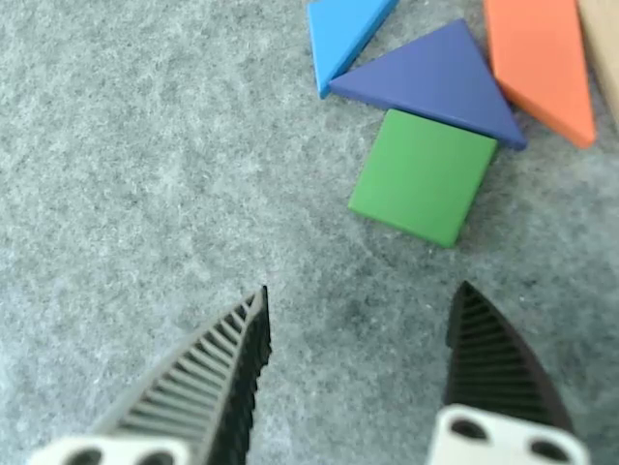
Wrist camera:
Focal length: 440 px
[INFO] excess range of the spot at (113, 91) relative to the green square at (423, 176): 1.9 inches
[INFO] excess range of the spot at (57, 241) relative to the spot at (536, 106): 1.8 inches
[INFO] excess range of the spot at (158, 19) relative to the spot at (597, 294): 2.2 inches
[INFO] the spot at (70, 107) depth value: 6.8 inches
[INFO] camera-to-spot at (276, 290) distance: 5.5 inches
